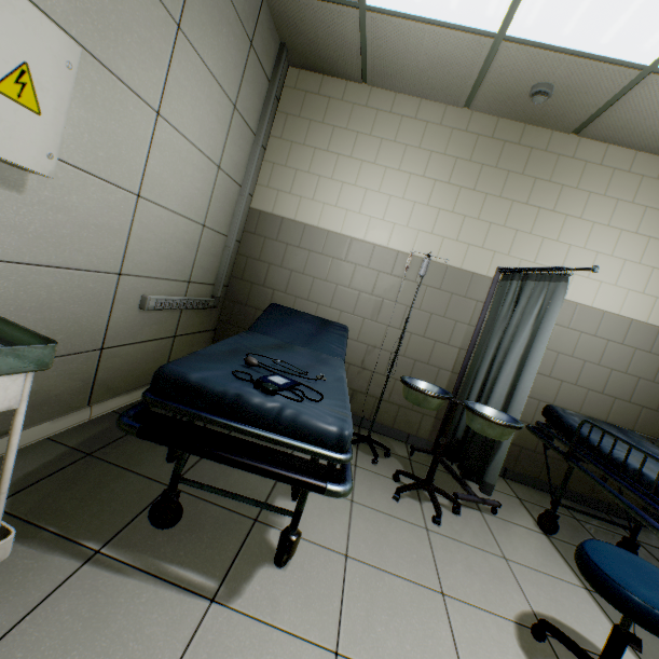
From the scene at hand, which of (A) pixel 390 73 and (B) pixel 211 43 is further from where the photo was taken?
(A) pixel 390 73

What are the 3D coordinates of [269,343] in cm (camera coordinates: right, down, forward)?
(-39, 9, 224)

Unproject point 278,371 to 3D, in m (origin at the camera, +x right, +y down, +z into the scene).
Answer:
(-0.25, 0.20, 1.67)

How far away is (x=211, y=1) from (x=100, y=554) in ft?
10.0

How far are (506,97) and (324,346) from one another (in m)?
2.67

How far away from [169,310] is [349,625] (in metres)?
2.36

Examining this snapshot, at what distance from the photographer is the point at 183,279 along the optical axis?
111 inches

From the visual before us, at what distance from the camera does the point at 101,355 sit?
85.9 inches

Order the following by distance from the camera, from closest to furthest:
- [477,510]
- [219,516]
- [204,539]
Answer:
[204,539], [219,516], [477,510]

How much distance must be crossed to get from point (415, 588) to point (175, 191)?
276cm

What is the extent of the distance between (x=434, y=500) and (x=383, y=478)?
445 mm

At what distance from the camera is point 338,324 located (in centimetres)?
307

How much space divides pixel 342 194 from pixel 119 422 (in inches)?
119

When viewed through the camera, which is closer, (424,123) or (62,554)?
(62,554)

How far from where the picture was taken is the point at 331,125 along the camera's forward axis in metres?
3.47

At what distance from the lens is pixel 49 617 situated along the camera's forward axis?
3.60ft

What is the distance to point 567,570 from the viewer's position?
2.26 m

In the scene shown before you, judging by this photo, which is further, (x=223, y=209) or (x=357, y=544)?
(x=223, y=209)

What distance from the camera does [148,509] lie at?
1.65 metres

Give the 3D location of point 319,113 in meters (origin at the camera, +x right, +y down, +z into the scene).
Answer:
(-0.10, -2.18, 3.47)

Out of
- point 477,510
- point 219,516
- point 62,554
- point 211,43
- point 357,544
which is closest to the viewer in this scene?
point 62,554

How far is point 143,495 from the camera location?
5.69 feet

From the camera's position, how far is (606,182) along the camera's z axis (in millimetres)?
3207
